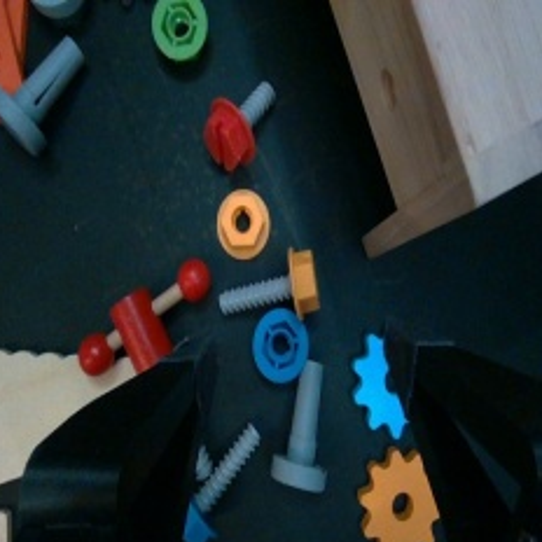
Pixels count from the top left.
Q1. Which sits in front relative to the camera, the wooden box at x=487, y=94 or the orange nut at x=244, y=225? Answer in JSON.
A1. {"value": "wooden box"}

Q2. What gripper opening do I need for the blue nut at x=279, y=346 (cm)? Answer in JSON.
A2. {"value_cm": 3.5}

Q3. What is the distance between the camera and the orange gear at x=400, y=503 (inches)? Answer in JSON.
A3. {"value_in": 9.4}

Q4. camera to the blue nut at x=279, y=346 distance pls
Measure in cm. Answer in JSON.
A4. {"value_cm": 23.4}

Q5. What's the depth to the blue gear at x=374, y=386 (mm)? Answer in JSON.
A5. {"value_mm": 233}

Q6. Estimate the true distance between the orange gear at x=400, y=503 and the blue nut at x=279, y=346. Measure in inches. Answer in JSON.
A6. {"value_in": 4.4}

